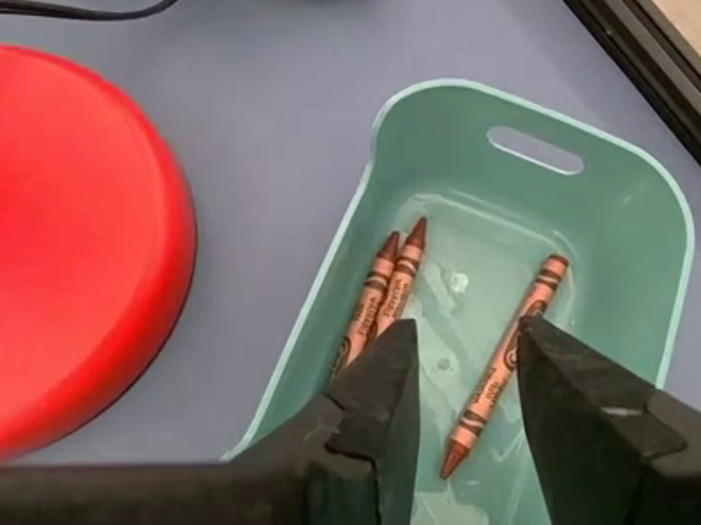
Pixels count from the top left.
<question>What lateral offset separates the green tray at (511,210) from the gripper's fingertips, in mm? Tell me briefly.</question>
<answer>Looks like 27 mm right.</answer>
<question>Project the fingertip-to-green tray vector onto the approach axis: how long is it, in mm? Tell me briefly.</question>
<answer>Something like 122 mm.</answer>
